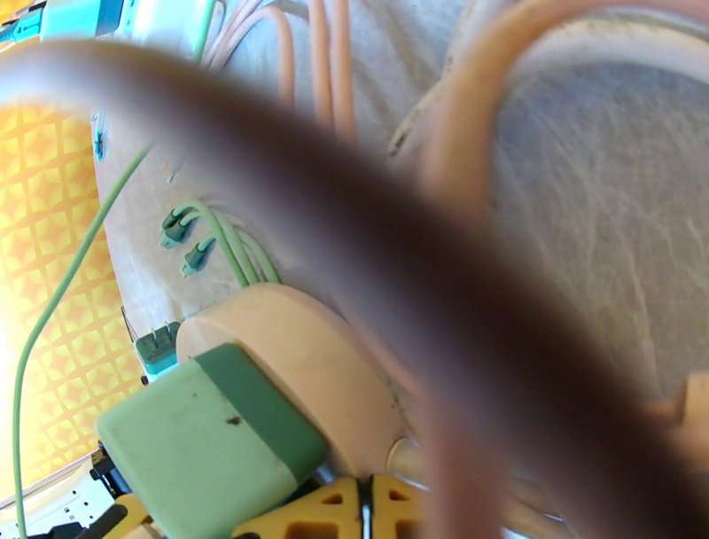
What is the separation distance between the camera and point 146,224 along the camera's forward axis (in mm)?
240

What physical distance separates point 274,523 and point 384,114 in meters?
0.09

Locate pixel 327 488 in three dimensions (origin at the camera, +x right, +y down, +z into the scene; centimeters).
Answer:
(-0.9, 4.6, 7.7)

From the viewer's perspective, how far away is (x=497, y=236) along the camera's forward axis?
6.7 centimetres

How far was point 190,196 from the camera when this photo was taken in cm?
16.0

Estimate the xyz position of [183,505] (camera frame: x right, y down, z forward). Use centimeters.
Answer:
(-3.9, 4.6, 6.2)

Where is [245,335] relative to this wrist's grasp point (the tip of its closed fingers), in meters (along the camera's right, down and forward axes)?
(-0.033, -0.037, 0.002)

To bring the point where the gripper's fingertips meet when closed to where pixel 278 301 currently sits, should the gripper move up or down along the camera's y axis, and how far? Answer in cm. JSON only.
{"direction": "up", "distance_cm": 4.5}

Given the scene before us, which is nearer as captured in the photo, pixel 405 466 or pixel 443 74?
pixel 443 74

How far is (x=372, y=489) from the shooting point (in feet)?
0.26

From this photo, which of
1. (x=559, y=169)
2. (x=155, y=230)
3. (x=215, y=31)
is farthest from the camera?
(x=155, y=230)

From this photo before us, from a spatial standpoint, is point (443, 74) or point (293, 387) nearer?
point (443, 74)

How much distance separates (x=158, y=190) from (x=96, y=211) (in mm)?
425

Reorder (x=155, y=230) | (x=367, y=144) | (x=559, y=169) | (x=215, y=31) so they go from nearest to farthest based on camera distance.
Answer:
1. (x=559, y=169)
2. (x=367, y=144)
3. (x=215, y=31)
4. (x=155, y=230)

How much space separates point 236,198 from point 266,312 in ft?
0.17

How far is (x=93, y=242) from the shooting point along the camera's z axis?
0.49m

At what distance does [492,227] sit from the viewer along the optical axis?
0.219 feet

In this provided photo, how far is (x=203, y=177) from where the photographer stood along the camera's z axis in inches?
5.60

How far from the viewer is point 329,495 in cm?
7.5

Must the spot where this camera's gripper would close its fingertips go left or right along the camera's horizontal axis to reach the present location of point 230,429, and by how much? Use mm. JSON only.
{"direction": "left", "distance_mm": 34}

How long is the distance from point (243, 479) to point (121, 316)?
65.9 centimetres

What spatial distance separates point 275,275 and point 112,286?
59.0 cm

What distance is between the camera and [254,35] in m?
0.09

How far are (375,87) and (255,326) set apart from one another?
6.5 centimetres

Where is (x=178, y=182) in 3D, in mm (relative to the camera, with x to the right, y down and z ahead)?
(-95, -54, 166)

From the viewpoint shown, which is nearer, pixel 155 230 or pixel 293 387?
pixel 293 387

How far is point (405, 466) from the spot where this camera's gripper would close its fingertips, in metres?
0.008
